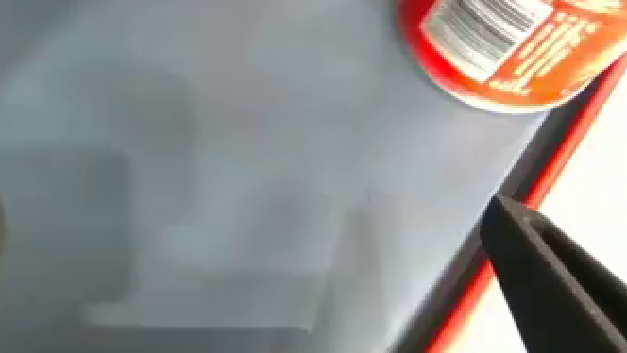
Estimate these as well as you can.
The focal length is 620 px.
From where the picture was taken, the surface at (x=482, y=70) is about 7.5 inches away.
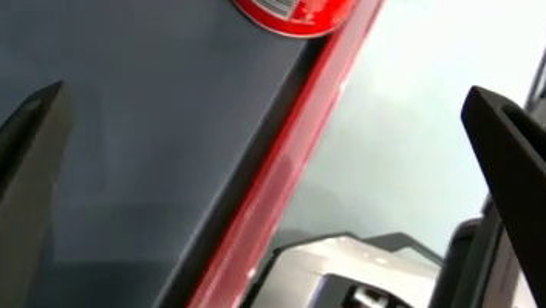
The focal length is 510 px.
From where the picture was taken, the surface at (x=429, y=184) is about 52.6 inches away.
